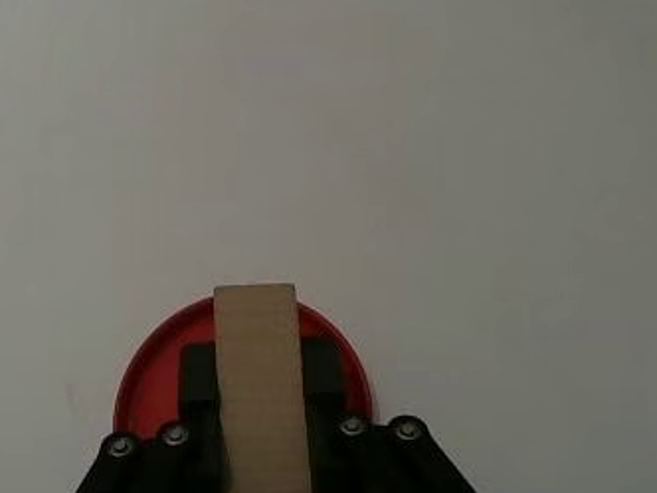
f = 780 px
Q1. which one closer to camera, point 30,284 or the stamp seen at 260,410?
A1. stamp seen at 260,410

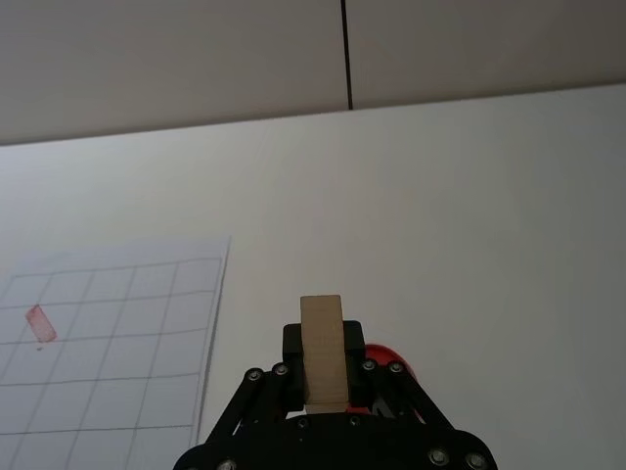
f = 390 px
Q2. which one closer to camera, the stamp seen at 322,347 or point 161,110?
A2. stamp seen at 322,347

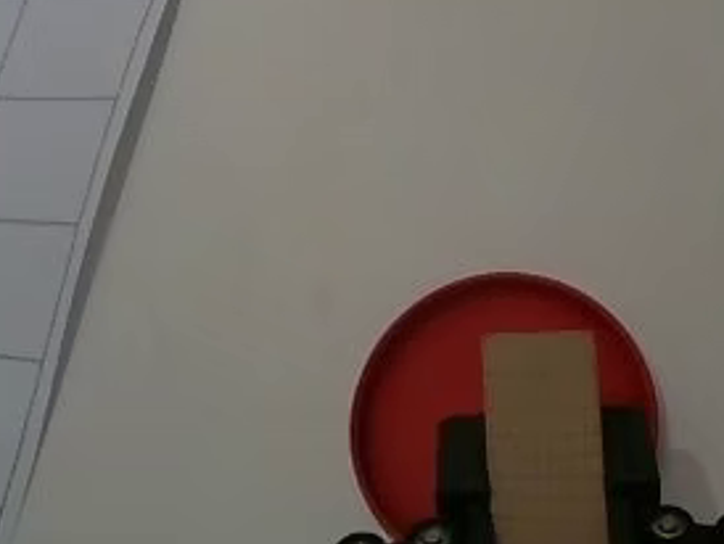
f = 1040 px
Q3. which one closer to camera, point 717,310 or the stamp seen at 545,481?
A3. stamp seen at 545,481

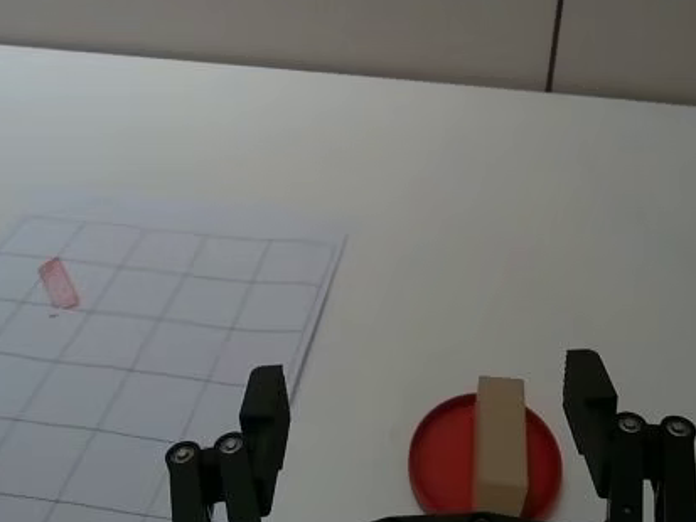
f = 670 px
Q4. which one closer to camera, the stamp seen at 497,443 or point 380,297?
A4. stamp seen at 497,443

